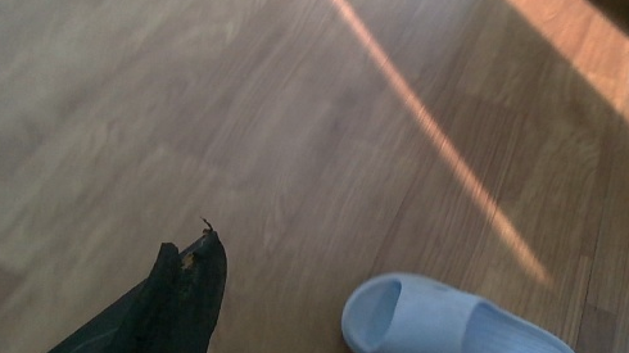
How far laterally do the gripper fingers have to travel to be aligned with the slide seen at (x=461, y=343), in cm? My estimate is 6.4cm right.
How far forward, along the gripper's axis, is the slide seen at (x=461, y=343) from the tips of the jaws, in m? Something like 0.241m.
